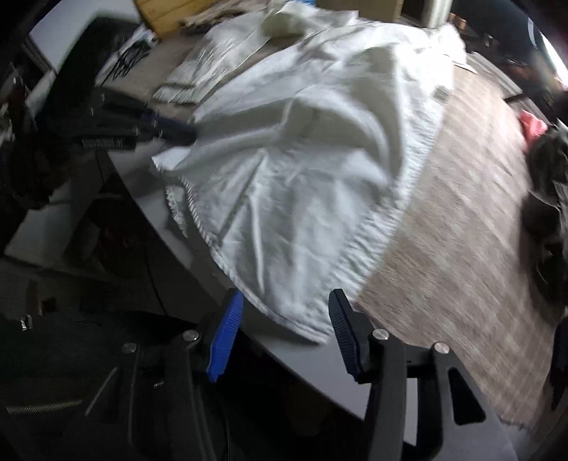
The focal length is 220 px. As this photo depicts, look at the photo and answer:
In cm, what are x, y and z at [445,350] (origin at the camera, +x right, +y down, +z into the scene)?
(6.2, 4.4, 5.8)

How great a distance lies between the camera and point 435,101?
0.164 meters

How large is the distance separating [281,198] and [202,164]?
0.257 ft

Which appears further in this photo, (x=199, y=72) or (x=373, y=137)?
(x=199, y=72)

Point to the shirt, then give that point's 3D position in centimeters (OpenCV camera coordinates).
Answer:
(302, 177), at (1.4, -4.2, 15.3)

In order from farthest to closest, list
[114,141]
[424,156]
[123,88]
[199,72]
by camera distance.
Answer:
[123,88], [199,72], [424,156], [114,141]

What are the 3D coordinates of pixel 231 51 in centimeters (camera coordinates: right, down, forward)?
(-6.7, -24.3, 20.6)

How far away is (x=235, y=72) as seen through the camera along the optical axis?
0.203 metres

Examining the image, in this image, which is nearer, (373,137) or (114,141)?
(114,141)

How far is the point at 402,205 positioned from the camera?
13.8 centimetres

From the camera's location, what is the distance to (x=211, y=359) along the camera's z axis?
6.4cm

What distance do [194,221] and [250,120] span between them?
0.096 meters

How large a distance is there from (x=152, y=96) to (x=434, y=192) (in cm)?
35.6

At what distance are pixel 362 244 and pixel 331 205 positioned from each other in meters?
0.033

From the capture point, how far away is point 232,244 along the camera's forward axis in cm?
14.6

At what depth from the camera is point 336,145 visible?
158 mm

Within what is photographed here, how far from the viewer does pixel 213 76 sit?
0.203 m

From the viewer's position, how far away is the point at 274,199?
15.2 cm
